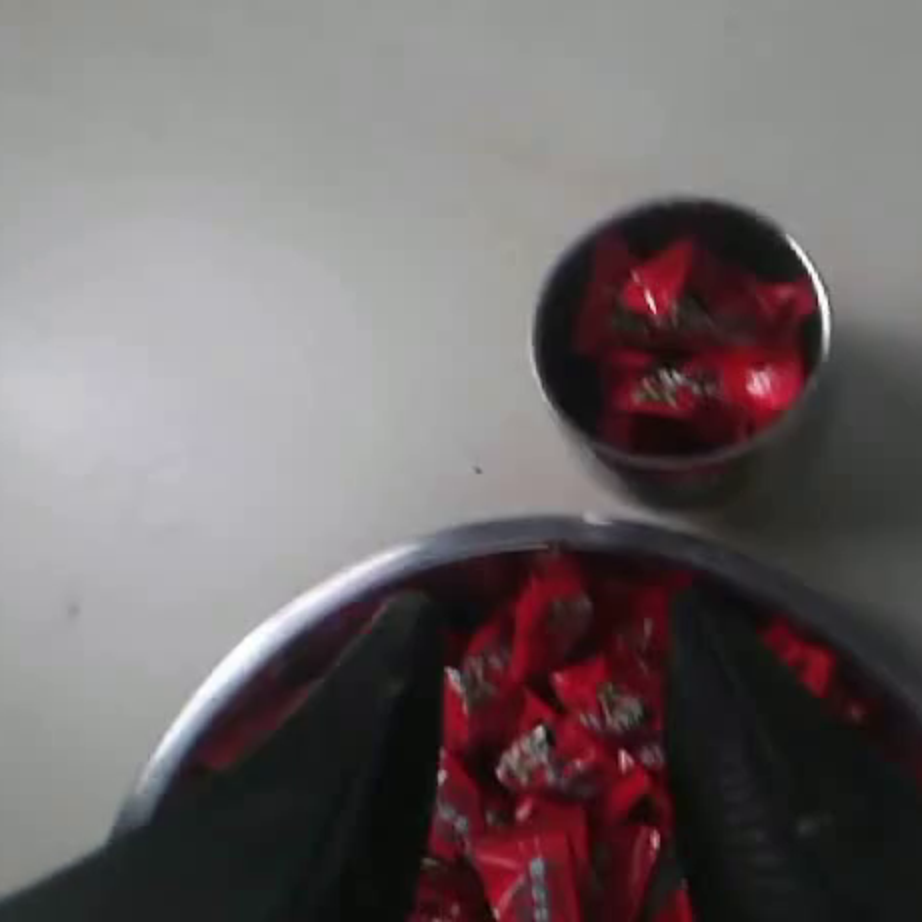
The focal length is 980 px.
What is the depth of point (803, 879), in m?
0.07
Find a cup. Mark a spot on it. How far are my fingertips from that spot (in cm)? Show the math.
Where the fingertips would meet: pixel (556, 662), depth: about 12.0 cm
Cup: pixel (669, 485), depth: about 22.6 cm
Forward = object depth - fingertip depth = 22.6 - 12.0 = 10.6 cm
Right of the fingertips: about 2.5 cm
Down from the fingertips: about -1.3 cm
Distance = sqrt(forward^2 + right^2 + down^2) = sqrt(10.6^2 + 2.5^2 + (-1.3)^2) = 11.0 cm
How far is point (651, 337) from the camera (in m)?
0.23
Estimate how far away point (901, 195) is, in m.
0.29
